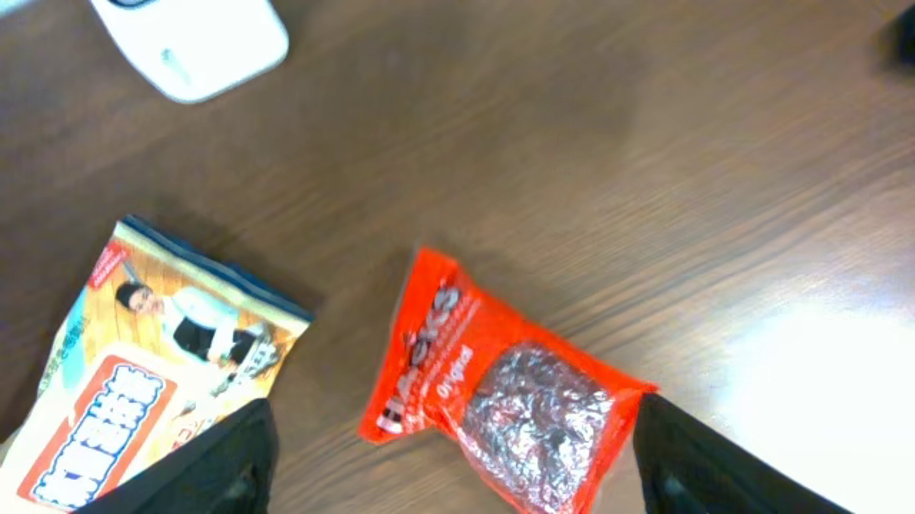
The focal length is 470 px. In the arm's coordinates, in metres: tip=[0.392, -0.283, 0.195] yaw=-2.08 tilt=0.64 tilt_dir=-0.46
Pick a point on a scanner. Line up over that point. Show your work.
Scanner: at (193, 43)
Where the gripper would land: (467, 368)
Gap right in the image ≈ -0.169 m
Gap up in the image ≈ 0.193 m
Image right, in the arm's axes = (cos(yaw), sin(yaw)) = (cos(-2.08), sin(-2.08)) = (-0.487, -0.873)
Image up, in the arm's axes = (-sin(yaw), cos(yaw)) = (0.873, -0.487)
Move = gap right · image right + gap up · image up = -0.169 · (-0.487, -0.873) + 0.193 · (0.873, -0.487) = (0.251, 0.054) m
Goal = tip + move = (0.392, -0.283) + (0.251, 0.054) = (0.643, -0.229) m
Distance to move = √(0.251² + 0.054²) = 0.257 m
Lined up already (within 0.02 m)? 0.257 ≥ 0.02, so no
